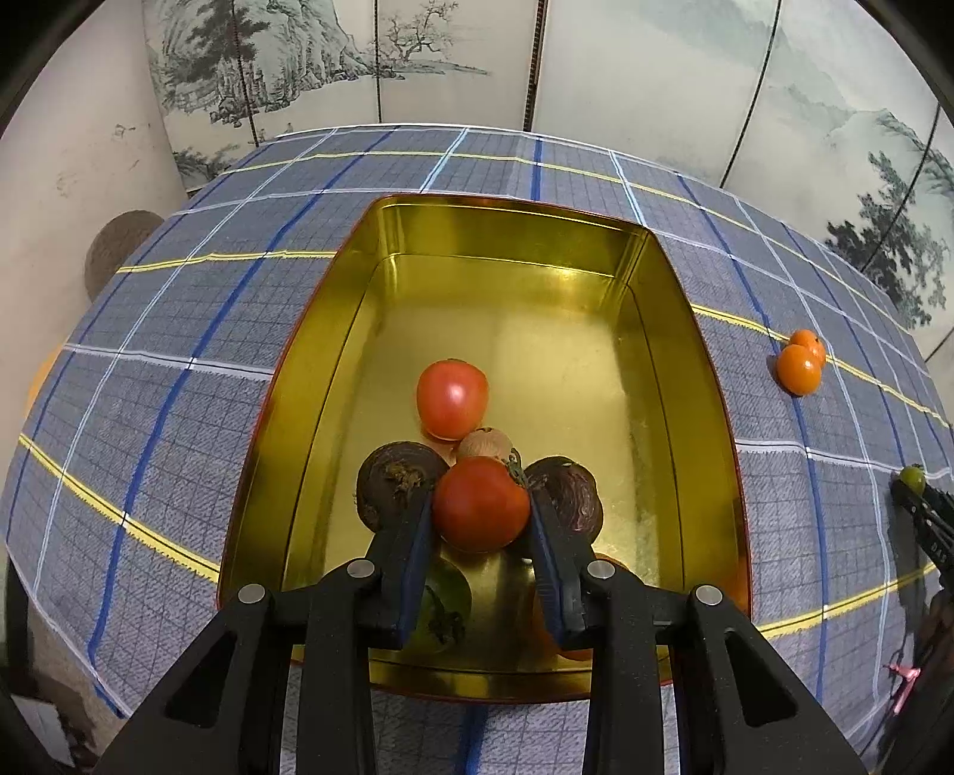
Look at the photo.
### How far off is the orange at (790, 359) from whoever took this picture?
It's roughly 185 millimeters from the lens.

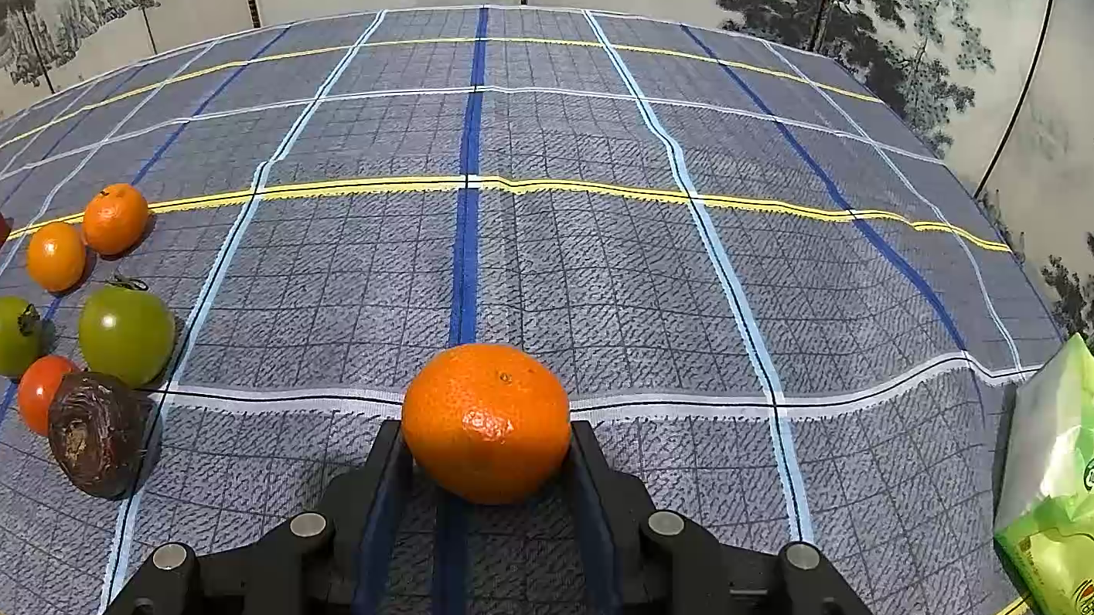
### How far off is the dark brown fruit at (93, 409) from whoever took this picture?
It's roughly 102 millimeters from the lens.

